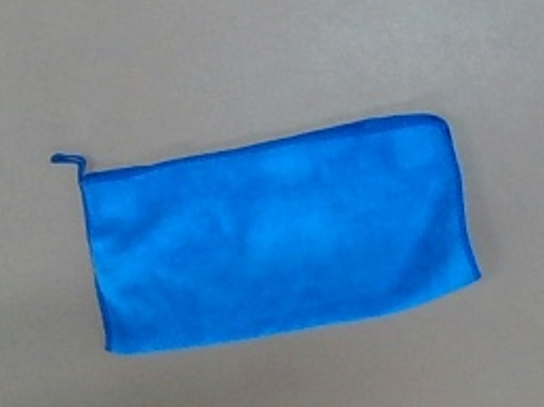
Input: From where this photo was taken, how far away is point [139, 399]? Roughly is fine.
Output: 66 cm
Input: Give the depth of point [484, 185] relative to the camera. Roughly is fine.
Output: 62 cm
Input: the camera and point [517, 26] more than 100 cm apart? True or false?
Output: false
